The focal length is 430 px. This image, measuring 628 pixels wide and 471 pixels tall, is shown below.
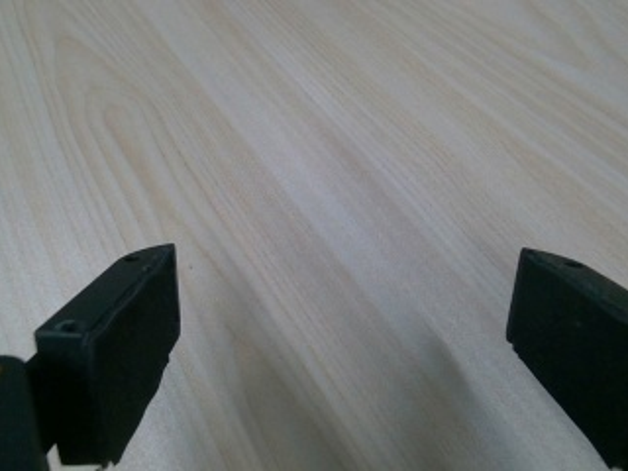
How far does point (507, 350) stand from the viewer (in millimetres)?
126

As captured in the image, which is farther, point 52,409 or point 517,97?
point 517,97

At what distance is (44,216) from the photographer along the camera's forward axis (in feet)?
0.483

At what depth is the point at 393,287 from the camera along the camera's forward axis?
0.443 feet

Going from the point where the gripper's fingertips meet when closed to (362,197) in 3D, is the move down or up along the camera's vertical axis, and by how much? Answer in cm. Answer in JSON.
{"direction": "up", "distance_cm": 2.0}

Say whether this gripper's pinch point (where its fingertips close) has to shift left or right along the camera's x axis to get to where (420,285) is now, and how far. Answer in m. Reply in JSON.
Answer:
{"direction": "right", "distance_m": 0.028}

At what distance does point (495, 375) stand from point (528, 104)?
105 mm

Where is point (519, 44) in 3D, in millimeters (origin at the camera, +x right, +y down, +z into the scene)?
(86, -80, 180)

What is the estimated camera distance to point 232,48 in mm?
182

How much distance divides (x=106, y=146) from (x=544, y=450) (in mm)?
174

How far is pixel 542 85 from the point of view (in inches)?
6.70

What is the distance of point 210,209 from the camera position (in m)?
0.148

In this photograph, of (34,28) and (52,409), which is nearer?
(52,409)

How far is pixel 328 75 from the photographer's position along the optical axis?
0.174 meters

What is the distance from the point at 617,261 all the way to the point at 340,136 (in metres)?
0.101

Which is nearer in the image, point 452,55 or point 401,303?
point 401,303

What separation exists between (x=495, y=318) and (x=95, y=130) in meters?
0.159

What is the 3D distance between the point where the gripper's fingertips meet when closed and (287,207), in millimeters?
42

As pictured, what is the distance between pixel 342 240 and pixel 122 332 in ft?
0.279

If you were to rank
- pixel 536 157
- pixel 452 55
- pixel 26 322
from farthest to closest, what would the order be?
pixel 452 55 → pixel 536 157 → pixel 26 322

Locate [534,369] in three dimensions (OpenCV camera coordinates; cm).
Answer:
(4.5, 2.7, 8.8)

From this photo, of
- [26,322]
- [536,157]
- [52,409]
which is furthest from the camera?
[536,157]

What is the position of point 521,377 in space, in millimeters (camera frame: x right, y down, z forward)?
(59, 41, 123)

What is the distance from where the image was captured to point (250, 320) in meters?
0.131

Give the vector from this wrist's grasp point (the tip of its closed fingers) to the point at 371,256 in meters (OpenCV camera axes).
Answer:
(0.013, 0.000, 0.027)

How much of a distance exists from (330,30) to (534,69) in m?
0.086

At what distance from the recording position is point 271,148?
15.9 cm
